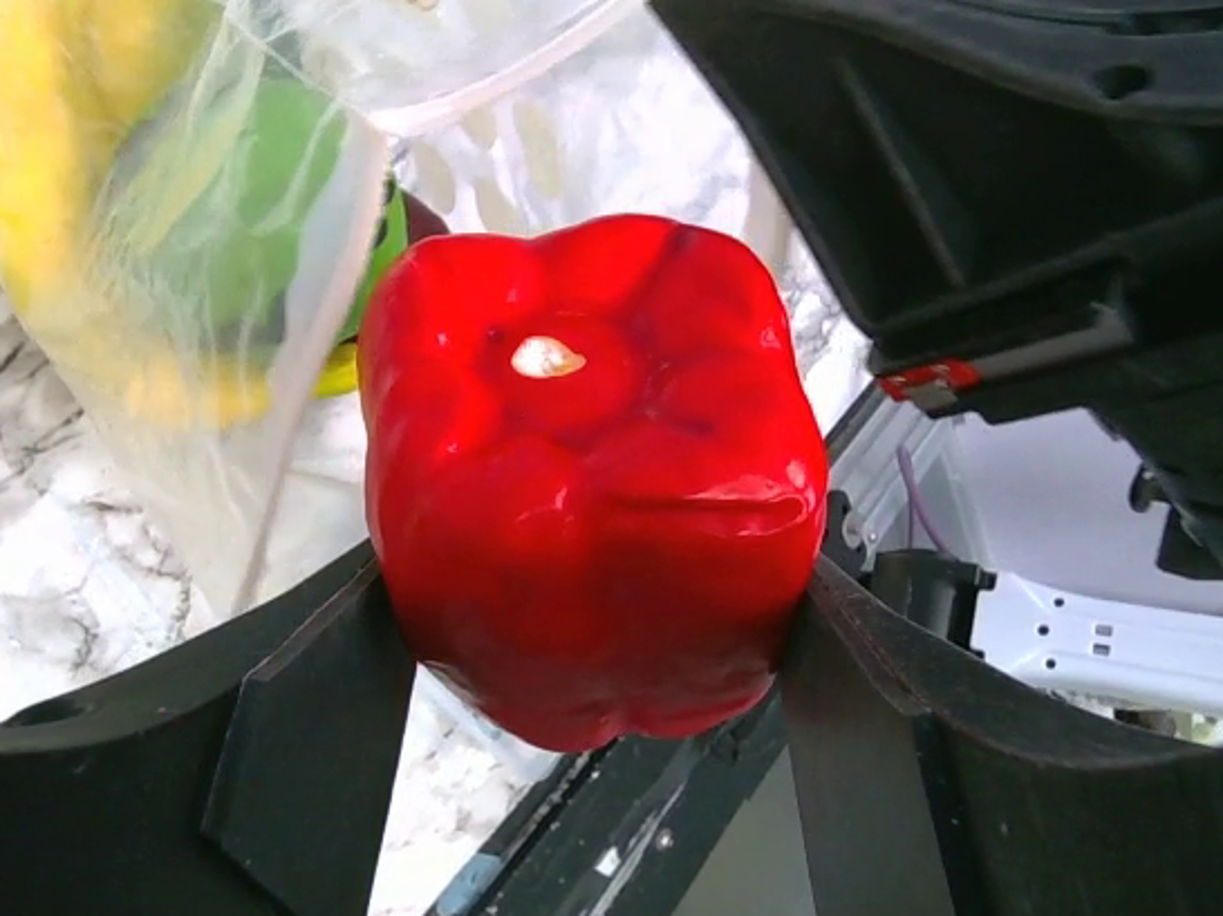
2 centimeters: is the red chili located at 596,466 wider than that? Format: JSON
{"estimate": true}

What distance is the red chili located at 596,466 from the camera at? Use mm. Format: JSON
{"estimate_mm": 113}

